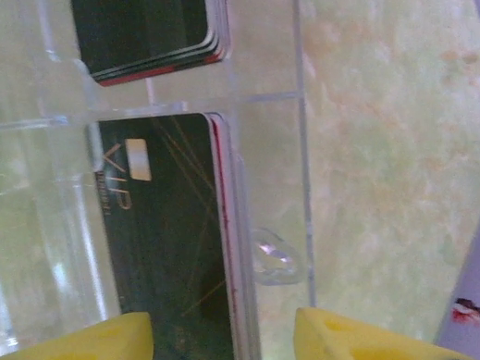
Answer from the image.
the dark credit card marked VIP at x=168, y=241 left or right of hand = left
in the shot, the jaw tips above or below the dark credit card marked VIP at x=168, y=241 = below
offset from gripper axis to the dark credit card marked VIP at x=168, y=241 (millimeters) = left 14, then up 22
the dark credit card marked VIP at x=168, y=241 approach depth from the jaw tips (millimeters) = 6
